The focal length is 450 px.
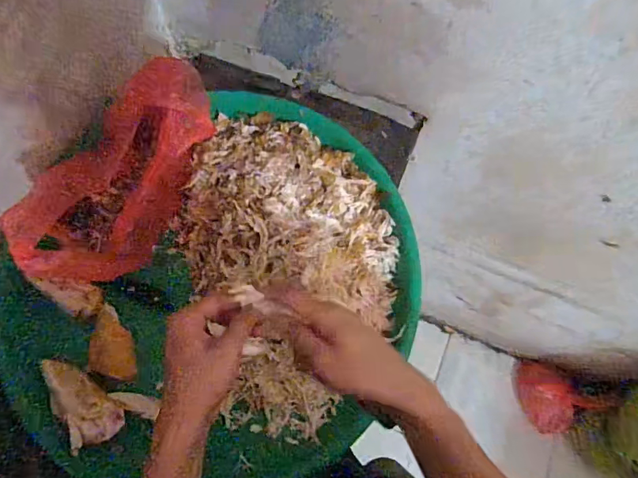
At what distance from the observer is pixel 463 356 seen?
5.464 feet

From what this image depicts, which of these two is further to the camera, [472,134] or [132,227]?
[472,134]

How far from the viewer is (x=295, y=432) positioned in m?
0.591

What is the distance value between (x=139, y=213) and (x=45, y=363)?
24.4 cm

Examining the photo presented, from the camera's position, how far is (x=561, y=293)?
1.119 metres

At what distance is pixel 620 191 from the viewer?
80.1cm

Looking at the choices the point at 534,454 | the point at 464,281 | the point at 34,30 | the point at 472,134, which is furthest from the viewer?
the point at 534,454

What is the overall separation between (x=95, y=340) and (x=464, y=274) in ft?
3.316

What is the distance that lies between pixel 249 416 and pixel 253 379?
0.046 metres

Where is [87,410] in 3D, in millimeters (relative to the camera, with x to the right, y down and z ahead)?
(-298, 221, 570)

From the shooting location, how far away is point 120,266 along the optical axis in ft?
2.171

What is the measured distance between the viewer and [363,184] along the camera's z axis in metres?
0.686

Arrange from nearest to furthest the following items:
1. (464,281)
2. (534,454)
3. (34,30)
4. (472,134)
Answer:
1. (34,30)
2. (472,134)
3. (464,281)
4. (534,454)

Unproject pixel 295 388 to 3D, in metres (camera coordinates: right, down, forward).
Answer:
(-0.032, 0.200, 0.606)

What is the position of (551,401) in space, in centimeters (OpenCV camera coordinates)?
(73.7, 51.8, 147.9)

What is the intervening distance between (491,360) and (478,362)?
50 millimetres

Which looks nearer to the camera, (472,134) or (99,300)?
(99,300)

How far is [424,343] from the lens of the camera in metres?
1.720

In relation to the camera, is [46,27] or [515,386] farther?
[515,386]

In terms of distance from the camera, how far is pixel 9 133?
62.9 centimetres

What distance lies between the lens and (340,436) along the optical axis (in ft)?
1.929

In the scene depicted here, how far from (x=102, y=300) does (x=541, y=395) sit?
4.626ft

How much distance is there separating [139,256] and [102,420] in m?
0.229
